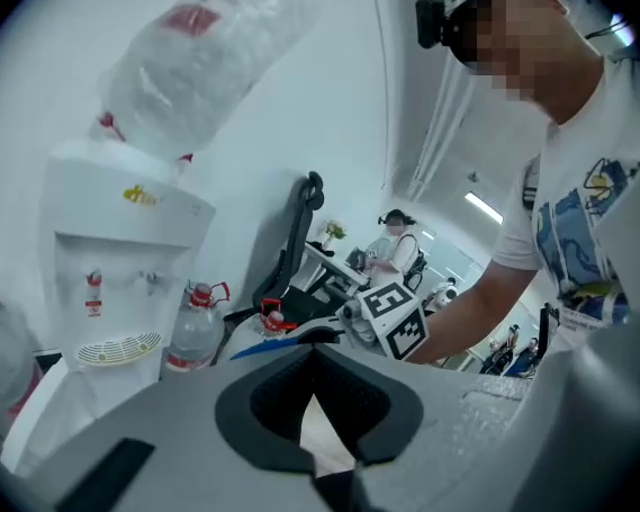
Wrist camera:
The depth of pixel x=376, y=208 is 3.18 m.
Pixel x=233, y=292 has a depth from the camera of 1.00 m.
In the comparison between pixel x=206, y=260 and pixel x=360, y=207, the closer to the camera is pixel x=206, y=260.
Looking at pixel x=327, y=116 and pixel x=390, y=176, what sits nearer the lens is pixel x=327, y=116.
